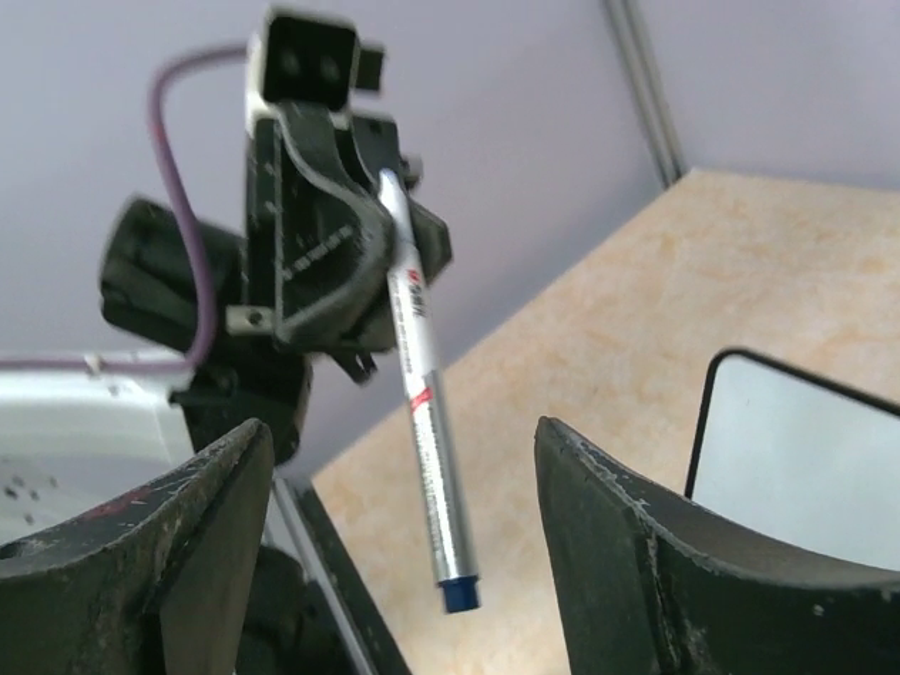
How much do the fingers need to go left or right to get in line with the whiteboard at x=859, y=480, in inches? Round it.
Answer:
9 in to the right
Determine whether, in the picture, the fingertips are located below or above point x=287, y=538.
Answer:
above
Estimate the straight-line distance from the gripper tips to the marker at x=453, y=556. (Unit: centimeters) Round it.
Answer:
approx. 3 cm
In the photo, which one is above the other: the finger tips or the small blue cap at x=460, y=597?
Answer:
the finger tips
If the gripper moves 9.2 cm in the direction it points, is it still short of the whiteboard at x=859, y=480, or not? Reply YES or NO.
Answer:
NO
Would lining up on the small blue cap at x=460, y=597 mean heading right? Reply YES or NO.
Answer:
YES
